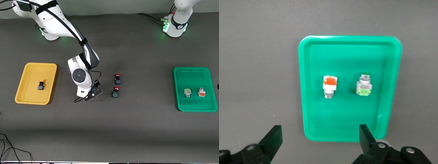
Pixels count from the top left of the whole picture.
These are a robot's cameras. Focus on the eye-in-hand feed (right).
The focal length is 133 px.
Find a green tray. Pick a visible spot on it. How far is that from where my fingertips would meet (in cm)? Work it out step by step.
Where the fingertips would meet: at (321, 133), depth ≈ 16.4 cm
Green tray: at (349, 42), depth ≈ 34.6 cm
Forward = object depth − fingertip depth = 34.6 − 16.4 = 18.2 cm
Right of the fingertips ≈ 6.2 cm
Down from the fingertips ≈ -16.8 cm
Distance = √(forward² + right² + down²) = √(18.2² + 6.2² + (-16.8)²) = 25.5 cm
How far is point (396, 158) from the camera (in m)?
0.098
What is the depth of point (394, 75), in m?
0.357
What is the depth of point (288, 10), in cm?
33.5
